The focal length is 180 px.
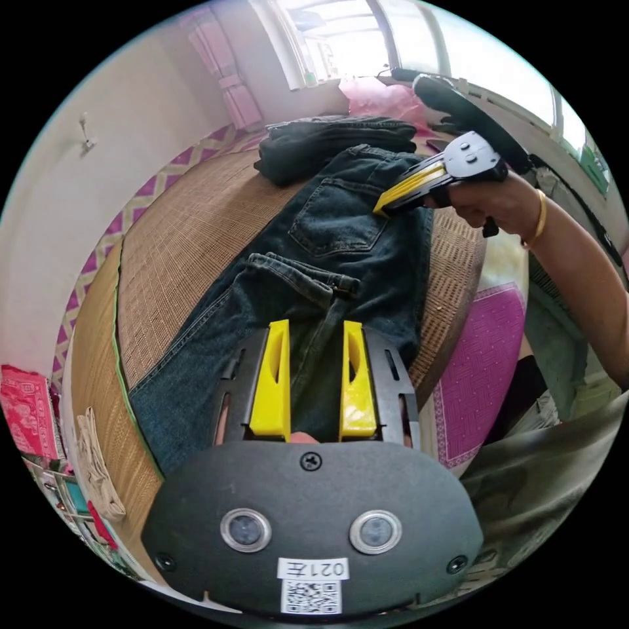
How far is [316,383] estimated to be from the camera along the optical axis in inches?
12.18

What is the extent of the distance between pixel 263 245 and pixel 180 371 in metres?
0.40

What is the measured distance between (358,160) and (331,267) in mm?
430

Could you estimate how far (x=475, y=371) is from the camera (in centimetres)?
27.5

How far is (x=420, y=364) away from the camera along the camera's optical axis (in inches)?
11.87

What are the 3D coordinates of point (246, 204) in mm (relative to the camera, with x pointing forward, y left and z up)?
(637, 294, 467)

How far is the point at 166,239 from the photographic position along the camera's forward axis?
0.76 metres

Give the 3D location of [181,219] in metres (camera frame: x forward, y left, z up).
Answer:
(0.804, 0.788, 0.576)

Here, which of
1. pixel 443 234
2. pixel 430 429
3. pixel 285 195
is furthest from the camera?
pixel 285 195

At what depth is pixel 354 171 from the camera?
45.3 centimetres

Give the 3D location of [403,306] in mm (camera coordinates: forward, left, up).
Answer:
(334, -164, 24)

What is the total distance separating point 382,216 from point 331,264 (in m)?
0.20

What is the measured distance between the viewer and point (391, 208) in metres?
0.37

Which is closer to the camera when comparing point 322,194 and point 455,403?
point 455,403

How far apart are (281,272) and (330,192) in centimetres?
31.2

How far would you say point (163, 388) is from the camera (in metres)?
0.38

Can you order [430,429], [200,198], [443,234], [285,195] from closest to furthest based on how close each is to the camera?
[430,429], [443,234], [285,195], [200,198]

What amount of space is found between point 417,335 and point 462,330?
10.8 centimetres

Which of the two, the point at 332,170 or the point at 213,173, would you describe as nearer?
the point at 332,170

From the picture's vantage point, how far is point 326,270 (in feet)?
1.26

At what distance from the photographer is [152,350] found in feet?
1.49

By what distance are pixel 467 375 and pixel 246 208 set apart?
86.6 cm

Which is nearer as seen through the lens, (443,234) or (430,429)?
(430,429)
